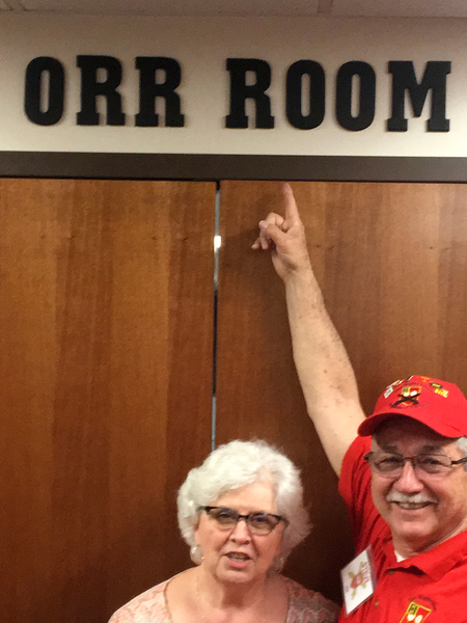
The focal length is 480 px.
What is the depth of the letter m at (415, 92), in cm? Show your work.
Endpoints: (428, 61), (428, 131)
True size ~ 22.9 cm
Apparent size = 131 - 61 = 70 px
Distance from the camera = focal length * true size / apparent size = 480 * 22.9 / 70 = 157.0 cm
